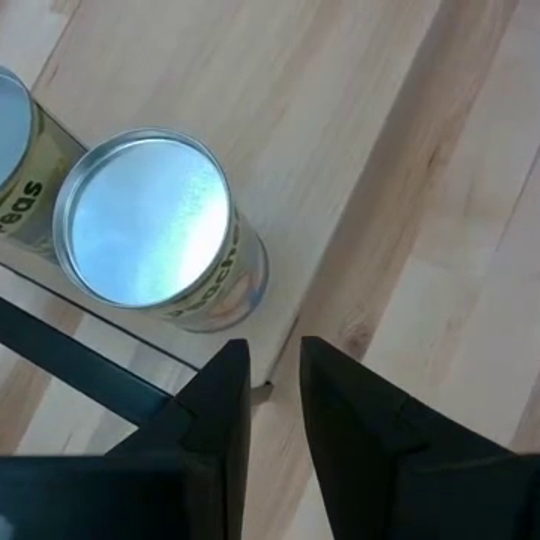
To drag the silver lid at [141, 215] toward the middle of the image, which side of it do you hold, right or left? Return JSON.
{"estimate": "right"}

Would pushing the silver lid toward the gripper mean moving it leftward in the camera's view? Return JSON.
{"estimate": "no"}

